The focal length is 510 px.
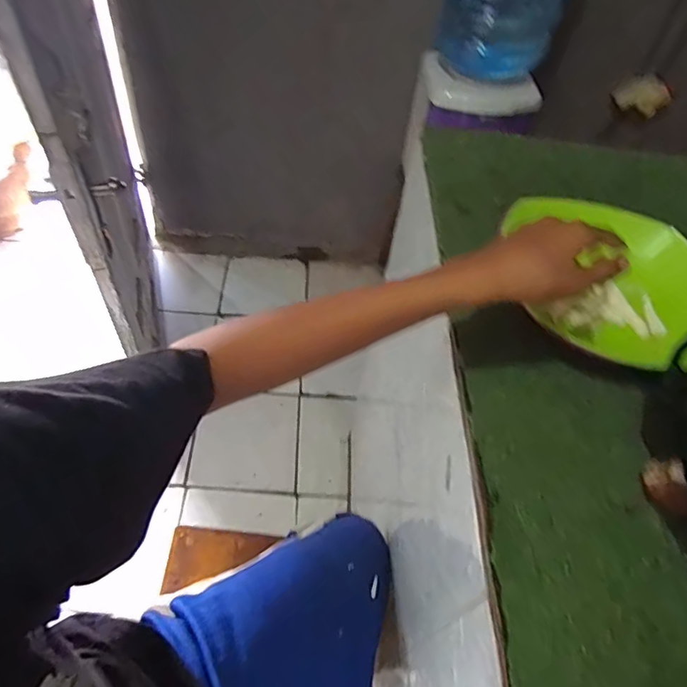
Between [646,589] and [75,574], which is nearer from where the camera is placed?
[75,574]

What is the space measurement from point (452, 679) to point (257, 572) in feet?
0.856

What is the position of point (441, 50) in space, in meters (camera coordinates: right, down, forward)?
(0.260, -0.786, 1.307)

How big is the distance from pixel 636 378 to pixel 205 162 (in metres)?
1.705

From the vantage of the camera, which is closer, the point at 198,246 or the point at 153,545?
the point at 153,545

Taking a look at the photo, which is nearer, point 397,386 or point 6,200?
point 397,386

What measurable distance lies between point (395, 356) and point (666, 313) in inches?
42.09

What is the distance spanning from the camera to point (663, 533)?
0.431 meters

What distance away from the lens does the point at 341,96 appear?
5.413ft

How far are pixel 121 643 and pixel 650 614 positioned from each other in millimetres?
411

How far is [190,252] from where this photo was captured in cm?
201.0

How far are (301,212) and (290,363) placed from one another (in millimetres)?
1601

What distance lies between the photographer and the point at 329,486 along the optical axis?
149.0 cm

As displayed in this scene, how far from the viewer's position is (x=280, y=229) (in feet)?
6.387

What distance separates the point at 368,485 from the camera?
4.863 feet

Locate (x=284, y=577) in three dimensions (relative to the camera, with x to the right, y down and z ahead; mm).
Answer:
(-76, 279, 647)

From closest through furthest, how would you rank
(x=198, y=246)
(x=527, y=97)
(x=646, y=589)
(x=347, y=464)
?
1. (x=646, y=589)
2. (x=527, y=97)
3. (x=347, y=464)
4. (x=198, y=246)

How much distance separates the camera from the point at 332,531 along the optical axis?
2.495ft

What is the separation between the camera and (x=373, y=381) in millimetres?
1612

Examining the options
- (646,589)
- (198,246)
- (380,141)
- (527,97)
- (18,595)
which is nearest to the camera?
(18,595)

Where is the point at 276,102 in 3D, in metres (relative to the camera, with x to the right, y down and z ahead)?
(-0.238, -0.851, 1.683)

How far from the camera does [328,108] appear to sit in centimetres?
169.0

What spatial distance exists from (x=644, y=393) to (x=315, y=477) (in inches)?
43.89
